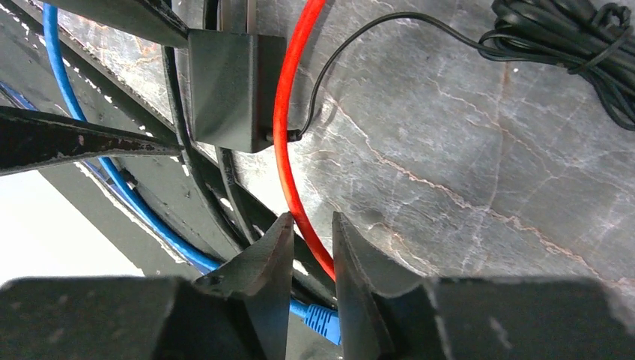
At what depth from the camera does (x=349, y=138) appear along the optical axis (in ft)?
0.47

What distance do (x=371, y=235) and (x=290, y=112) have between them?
0.07m

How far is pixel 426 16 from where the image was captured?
0.12 metres

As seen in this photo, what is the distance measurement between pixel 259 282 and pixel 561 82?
0.11m

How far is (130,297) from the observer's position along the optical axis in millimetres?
33

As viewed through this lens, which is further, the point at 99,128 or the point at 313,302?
the point at 313,302

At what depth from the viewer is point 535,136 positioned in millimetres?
114

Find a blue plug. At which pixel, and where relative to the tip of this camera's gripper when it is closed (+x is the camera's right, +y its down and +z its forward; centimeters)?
(318, 319), offset (0.3, 5.5, 2.0)

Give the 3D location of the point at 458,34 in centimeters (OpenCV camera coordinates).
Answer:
(5.0, -5.1, 11.3)

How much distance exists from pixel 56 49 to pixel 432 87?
22.3 cm

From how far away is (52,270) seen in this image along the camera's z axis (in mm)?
321

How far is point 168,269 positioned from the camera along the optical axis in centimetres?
23.2

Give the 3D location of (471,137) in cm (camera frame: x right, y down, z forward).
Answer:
(5.9, -1.7, 12.3)

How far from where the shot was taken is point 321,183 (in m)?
0.16

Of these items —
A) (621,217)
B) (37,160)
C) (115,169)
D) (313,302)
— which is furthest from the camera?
(115,169)

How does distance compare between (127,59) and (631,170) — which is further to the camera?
(127,59)

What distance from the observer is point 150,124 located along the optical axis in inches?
7.87

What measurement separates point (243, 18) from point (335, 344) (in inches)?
6.57
